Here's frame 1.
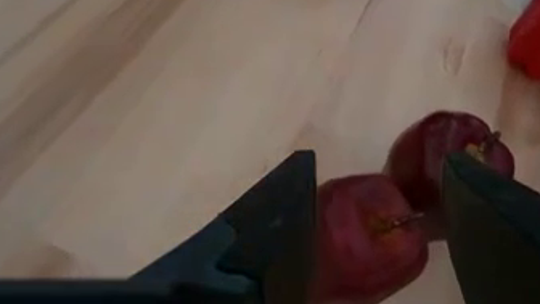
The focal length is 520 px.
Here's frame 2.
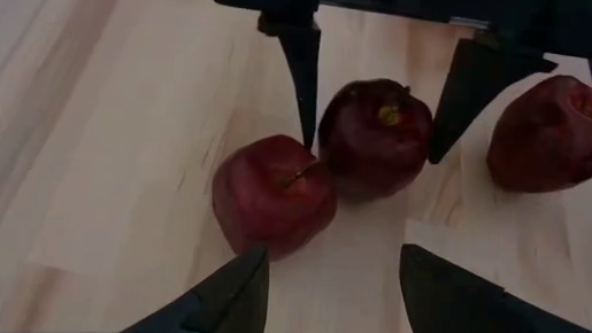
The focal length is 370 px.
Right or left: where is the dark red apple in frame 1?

right

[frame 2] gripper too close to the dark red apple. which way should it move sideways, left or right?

left

